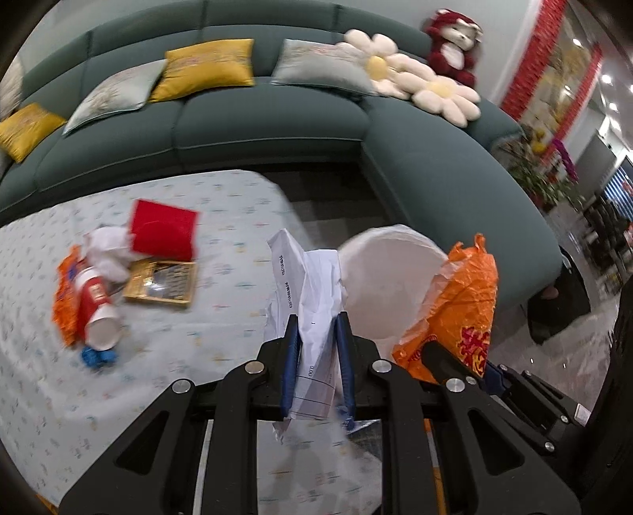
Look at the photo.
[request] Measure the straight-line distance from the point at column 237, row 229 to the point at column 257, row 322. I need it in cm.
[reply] approximately 14.0 centimeters
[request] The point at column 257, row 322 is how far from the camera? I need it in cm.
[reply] approximately 26.2 centimeters
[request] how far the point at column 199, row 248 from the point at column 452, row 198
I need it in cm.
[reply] approximately 61.1 centimeters
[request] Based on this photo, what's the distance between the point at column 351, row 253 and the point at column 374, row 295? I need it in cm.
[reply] approximately 16.8 centimeters
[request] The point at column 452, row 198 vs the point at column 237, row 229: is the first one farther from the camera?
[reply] yes
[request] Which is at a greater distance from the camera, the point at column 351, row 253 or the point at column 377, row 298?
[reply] the point at column 377, row 298
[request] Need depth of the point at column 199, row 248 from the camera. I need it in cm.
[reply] approximately 30.1 centimeters
